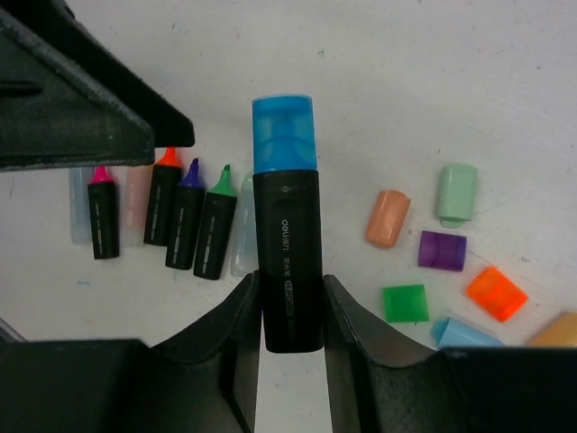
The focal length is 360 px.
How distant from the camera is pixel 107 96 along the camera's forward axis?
0.353 feet

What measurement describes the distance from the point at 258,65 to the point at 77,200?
215 mm

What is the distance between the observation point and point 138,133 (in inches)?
4.35

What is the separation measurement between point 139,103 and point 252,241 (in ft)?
0.492

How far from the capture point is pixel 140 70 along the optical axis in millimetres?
355

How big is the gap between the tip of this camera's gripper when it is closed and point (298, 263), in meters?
0.015

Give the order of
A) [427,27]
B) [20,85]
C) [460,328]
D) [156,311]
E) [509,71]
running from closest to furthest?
[20,85] → [460,328] → [509,71] → [427,27] → [156,311]

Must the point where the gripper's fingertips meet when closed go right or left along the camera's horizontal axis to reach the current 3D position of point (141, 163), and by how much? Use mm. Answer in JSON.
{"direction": "left", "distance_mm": 48}

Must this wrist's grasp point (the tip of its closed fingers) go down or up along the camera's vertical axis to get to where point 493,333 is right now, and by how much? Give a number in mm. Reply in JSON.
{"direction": "down", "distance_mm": 60}

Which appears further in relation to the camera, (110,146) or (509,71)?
(509,71)

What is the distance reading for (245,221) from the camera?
29.2 cm

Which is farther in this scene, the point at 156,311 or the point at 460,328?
the point at 156,311

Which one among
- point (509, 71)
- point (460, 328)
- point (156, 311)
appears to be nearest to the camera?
point (460, 328)

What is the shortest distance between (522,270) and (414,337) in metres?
0.090

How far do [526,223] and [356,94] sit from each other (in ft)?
0.533

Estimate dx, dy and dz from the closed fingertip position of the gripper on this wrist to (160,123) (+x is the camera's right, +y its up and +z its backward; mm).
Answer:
(-63, 65, -19)

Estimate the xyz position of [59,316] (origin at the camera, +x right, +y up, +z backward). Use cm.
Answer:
(-23.5, -9.3, -34.7)

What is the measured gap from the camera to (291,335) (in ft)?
0.445

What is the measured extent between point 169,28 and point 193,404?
390mm

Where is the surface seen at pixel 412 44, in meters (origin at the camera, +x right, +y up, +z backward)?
(0.095, 0.145, -0.287)

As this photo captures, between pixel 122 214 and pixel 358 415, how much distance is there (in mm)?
331

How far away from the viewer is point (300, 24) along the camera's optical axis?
0.315 metres

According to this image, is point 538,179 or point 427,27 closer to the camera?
point 538,179

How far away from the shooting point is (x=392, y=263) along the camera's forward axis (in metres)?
0.271

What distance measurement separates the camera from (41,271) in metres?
0.359

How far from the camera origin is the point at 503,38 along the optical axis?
0.269 m

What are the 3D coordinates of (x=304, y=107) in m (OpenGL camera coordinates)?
(0.003, 0.045, -0.141)
